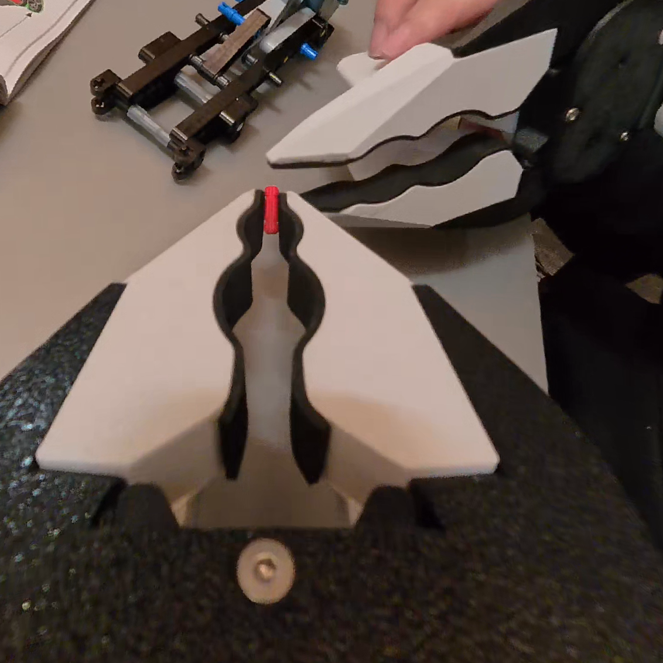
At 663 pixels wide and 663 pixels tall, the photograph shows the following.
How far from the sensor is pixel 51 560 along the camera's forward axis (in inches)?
2.05

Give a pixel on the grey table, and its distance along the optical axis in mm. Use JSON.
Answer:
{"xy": [48, 263], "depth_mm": 164}

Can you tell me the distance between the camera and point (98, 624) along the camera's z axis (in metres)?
0.049

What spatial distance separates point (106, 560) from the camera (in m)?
0.053

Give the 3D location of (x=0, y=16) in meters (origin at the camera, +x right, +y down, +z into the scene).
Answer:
(-0.157, -0.148, 0.178)

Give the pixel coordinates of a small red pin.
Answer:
(271, 209)

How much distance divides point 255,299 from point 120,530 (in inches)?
5.87

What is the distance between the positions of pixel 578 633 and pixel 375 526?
0.068 feet

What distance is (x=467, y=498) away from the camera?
2.70 inches

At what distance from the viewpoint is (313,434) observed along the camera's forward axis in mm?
75

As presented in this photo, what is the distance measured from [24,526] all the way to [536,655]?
5.6 centimetres

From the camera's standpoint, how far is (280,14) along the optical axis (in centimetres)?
21.8

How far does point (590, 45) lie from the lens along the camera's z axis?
158 mm

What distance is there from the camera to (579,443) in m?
0.077

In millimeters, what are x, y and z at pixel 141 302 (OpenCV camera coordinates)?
(-38, -6, 88)
